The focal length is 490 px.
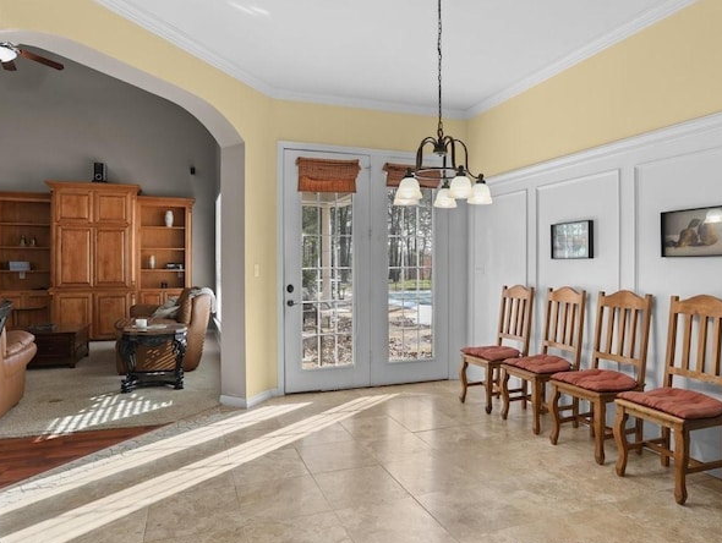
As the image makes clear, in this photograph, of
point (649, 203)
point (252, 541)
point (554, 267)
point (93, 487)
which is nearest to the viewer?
point (252, 541)

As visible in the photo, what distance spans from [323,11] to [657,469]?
12.3 ft

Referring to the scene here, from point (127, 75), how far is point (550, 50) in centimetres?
327

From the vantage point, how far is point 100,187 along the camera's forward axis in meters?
7.79

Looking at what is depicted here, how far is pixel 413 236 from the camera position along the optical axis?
17.7 feet

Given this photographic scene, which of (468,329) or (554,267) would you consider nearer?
(554,267)

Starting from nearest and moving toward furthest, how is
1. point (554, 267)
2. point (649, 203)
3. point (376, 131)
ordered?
point (649, 203) < point (554, 267) < point (376, 131)

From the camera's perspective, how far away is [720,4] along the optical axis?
303 centimetres

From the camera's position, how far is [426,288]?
18.0ft

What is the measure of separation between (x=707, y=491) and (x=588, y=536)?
105cm

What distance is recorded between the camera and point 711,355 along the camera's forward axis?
3.07 meters

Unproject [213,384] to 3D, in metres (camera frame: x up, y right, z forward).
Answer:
(-1.25, -1.63, 5.37)

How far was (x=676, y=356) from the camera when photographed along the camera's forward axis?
332cm

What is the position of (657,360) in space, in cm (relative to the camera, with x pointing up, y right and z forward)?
(-62, 207, 346)

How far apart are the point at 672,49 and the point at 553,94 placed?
44.1 inches

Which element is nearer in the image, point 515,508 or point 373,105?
point 515,508

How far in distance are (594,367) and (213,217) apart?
718cm

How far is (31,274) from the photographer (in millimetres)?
7921

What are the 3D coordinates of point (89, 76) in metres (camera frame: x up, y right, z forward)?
(3.33, -4.63, 8.33)

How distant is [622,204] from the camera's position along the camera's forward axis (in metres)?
3.74

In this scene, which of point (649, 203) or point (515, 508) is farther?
point (649, 203)

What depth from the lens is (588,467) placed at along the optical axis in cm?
320

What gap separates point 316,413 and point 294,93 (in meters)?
3.10
